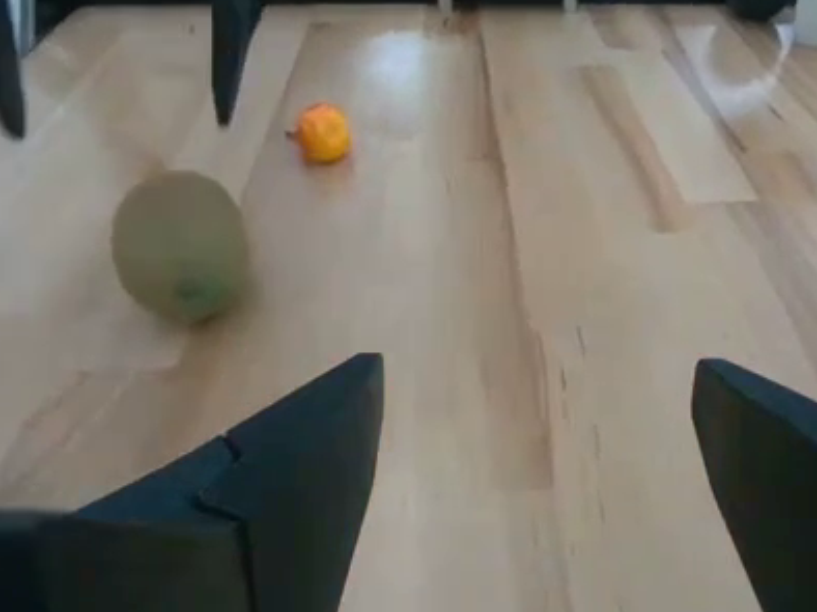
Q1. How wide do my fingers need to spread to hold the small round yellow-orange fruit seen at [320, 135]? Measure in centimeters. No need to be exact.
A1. Best guess: 3 centimeters.

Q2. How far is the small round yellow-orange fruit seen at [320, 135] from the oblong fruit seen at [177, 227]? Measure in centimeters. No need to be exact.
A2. Roughly 13 centimeters in a straight line.

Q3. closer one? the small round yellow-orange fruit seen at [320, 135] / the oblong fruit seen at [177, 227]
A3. The oblong fruit is the nearer one.

